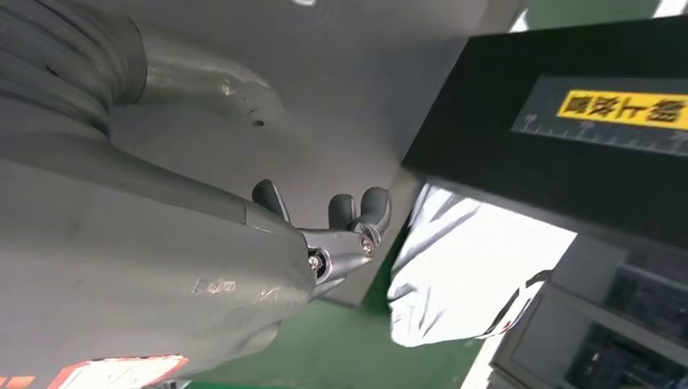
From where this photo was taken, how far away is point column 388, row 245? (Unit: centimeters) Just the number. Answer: 38.0
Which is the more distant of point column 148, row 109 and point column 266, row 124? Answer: point column 266, row 124
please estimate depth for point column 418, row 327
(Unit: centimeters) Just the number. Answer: 40.0
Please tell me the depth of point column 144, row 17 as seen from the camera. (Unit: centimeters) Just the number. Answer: 20.6
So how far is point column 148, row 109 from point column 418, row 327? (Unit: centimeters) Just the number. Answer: 34.4
